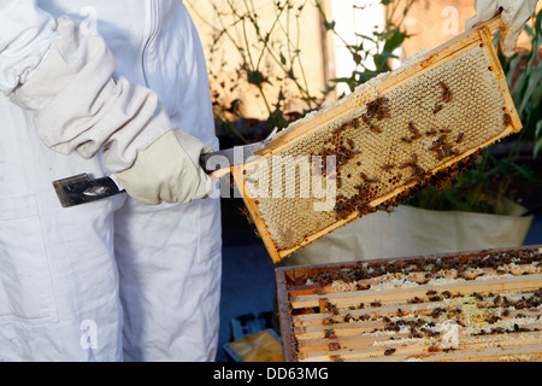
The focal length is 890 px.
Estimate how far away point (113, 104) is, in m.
1.177
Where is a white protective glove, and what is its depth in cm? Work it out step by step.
Position in the image: (111, 121)
Endpoints: (41, 60), (202, 196)
Size in the image = √((202 − 41)² + (196 − 60)²) = 211 px
True size ≈ 28.0 cm
Distance from the camera = focal length × true size / size in the image = 890 × 28.0 / 211 = 118.1 cm
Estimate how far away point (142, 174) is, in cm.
122.5
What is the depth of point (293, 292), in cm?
130.9
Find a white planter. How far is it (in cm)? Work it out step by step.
Position in the image: (416, 234)
Endpoints: (283, 263), (531, 220)
Size in the image = √((531 − 283)² + (263 − 220)²) = 252 px
True size ≈ 50.5 cm
Distance from the camera = focal length × true size / size in the image = 890 × 50.5 / 252 = 178.4 cm
